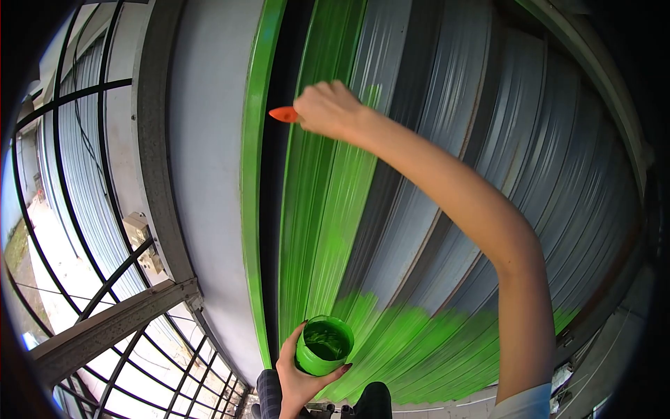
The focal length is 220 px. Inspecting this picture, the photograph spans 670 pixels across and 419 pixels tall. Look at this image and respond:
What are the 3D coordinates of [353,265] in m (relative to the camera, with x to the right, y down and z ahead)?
(0.050, 0.119, 0.519)

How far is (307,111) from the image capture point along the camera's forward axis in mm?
244

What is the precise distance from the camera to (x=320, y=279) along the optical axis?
1.993 feet

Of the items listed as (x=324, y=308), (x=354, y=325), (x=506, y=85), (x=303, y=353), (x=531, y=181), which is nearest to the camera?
(x=303, y=353)

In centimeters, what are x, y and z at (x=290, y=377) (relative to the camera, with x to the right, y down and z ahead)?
(-6.1, 23.4, 24.6)

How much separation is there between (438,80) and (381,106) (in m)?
0.15

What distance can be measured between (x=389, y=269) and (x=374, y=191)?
0.23m

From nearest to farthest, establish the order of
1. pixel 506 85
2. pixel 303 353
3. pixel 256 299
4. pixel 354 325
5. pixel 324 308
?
pixel 303 353 → pixel 506 85 → pixel 256 299 → pixel 324 308 → pixel 354 325

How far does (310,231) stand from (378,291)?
25.9 centimetres

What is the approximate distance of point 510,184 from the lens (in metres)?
0.35

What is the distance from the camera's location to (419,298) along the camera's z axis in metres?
0.60

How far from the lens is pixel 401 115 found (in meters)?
0.35

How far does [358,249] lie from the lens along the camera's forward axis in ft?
1.62

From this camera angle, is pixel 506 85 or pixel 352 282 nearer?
pixel 506 85

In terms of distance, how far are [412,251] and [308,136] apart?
1.104 feet

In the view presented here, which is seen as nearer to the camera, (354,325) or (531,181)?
(531,181)

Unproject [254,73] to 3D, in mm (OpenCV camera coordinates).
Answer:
(-127, -232, 275)

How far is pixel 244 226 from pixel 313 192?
0.557 feet

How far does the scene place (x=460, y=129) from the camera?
0.32 m

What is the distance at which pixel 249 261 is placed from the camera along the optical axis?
48.4 centimetres

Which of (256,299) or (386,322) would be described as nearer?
(256,299)

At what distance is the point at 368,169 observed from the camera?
0.39 meters

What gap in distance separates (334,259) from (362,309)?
0.25 meters
